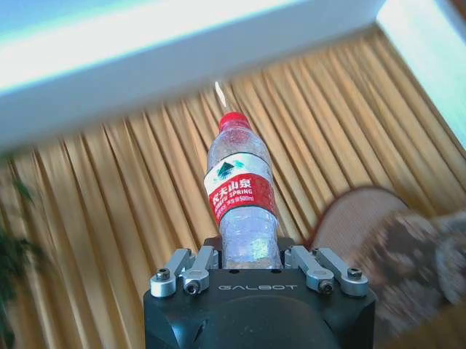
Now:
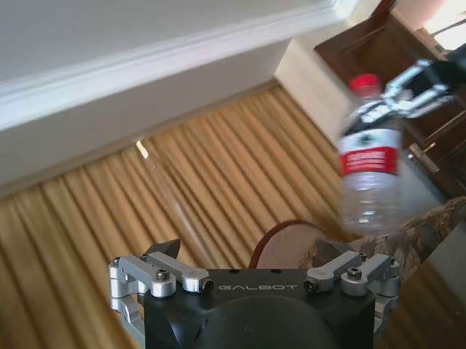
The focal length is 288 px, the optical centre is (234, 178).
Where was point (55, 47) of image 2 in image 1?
out of view
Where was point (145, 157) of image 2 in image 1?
[223, 102]
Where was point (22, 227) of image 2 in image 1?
[111, 155]
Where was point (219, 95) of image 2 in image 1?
[306, 40]
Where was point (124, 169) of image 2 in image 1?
[201, 112]
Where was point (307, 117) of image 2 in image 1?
[406, 72]
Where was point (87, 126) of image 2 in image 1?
[171, 64]
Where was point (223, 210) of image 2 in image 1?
[294, 165]
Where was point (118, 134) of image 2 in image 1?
[199, 76]
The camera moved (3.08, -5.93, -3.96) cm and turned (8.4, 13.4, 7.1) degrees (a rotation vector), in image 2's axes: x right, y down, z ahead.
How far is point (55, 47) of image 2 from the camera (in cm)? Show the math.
Match in image 1: out of view, so can't triangulate
Depth ~ 152.2 cm
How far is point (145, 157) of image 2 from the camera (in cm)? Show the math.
Match in image 1: (223, 102)
Lens distortion: small
Corrected for the turn = (223, 102) rotated by (-8.4, -13.4, -7.1) degrees = (148, 150)
Disparity in y = 150 - 157 = -7 px, too small to triangulate
Depth ~ 248.3 cm
